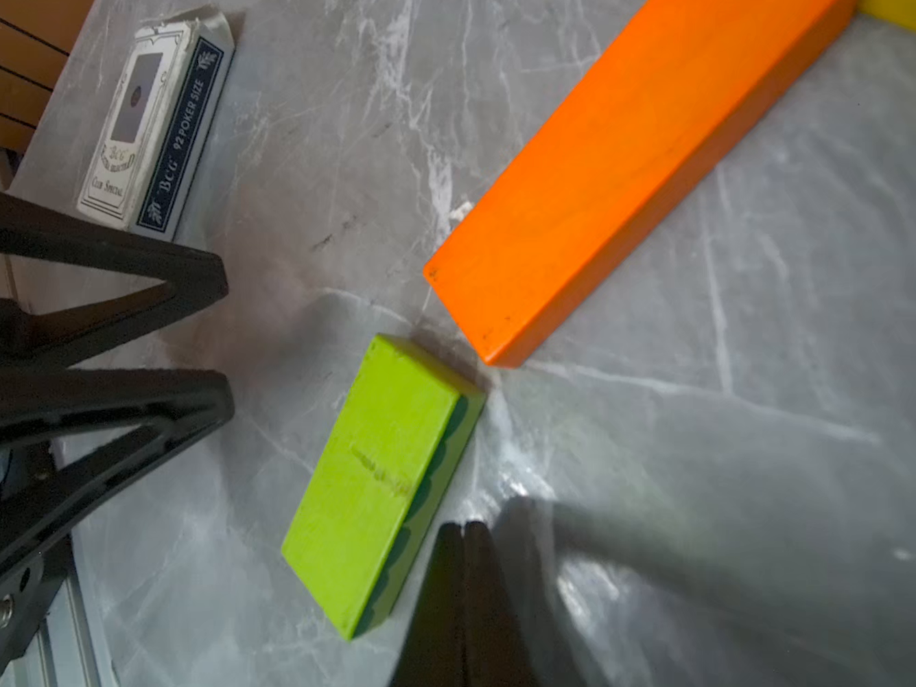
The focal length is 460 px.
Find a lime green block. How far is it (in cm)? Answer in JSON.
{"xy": [401, 432], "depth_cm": 10.4}
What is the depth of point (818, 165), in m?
0.084
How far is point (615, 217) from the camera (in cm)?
8.8
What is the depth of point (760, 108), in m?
0.087
